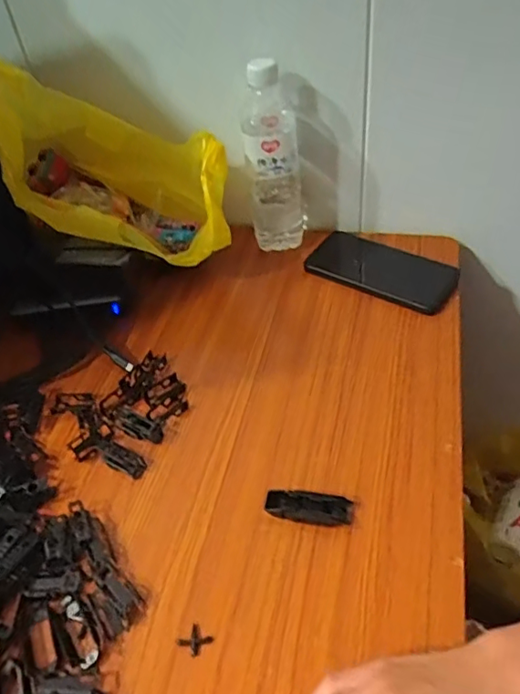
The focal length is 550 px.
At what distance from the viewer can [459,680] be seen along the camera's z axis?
30.5 cm

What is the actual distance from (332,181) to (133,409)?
1.258 ft

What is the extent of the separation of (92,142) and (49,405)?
1.064 feet

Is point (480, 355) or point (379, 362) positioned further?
point (480, 355)

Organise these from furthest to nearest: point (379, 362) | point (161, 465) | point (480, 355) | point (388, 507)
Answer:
point (480, 355) > point (379, 362) > point (161, 465) > point (388, 507)

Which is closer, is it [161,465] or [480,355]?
[161,465]

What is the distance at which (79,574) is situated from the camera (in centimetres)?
41.5

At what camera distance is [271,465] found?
47.4cm

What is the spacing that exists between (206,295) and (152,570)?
0.32 m

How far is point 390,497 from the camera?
0.44 meters

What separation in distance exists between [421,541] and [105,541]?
24.5 cm

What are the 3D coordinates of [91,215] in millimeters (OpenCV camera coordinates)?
(-178, -138, 577)

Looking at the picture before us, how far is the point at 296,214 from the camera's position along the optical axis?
69.1cm

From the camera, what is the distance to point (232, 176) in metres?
0.68

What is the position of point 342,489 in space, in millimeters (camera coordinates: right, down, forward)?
(68, 117, 449)

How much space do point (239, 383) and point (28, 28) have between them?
50.2 centimetres

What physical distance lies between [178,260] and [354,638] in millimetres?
403

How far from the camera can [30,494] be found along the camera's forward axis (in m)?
0.46

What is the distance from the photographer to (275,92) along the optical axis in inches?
23.60

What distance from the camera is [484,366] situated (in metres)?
0.80

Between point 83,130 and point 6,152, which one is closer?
point 6,152

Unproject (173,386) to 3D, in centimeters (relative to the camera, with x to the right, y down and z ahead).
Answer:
(-8.6, 4.0, 54.6)

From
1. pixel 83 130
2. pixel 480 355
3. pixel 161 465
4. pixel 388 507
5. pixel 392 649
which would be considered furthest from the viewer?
pixel 480 355
